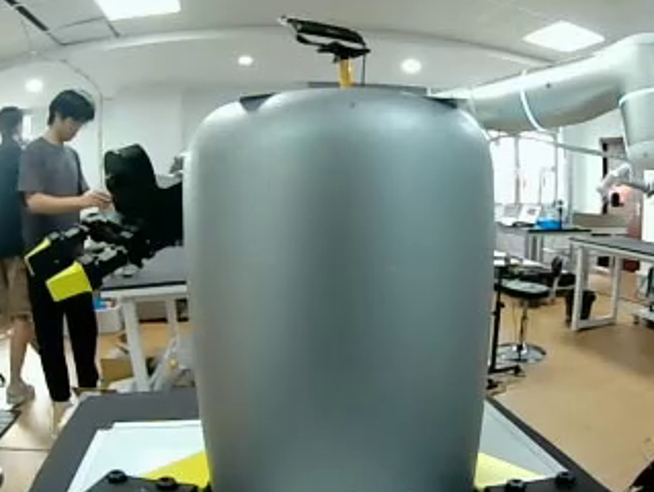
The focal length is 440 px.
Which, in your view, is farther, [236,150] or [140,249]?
[140,249]

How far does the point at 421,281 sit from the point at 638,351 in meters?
3.380

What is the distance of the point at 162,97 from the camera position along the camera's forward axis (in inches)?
185.96

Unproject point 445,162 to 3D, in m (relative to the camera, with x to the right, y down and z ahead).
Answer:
(0.019, -0.014, 0.068)

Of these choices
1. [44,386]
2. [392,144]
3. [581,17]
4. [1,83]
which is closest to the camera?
[392,144]

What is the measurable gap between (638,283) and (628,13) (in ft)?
10.024

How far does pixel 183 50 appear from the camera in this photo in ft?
12.190

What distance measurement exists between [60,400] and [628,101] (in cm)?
252.6

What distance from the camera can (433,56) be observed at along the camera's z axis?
4.192 m

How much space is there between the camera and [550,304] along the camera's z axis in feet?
12.646

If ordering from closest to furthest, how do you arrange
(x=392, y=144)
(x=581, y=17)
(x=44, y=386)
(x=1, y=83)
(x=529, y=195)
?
(x=392, y=144), (x=44, y=386), (x=581, y=17), (x=1, y=83), (x=529, y=195)

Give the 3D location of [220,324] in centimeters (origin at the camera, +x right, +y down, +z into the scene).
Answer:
(-1.8, 1.3, 7.2)

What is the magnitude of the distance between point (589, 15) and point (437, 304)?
3935 mm

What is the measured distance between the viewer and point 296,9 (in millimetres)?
3205

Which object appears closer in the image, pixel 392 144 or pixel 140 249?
pixel 392 144

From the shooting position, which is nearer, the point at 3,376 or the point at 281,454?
the point at 281,454

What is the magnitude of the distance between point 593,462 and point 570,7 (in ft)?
10.611

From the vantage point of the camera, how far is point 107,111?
463.1cm

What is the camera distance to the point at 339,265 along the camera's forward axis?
0.065 m

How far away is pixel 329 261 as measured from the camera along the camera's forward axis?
65 millimetres

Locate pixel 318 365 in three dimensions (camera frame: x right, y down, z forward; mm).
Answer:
(-1, 19, 65)

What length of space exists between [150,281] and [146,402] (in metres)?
1.091

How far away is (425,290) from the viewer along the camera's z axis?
0.220ft
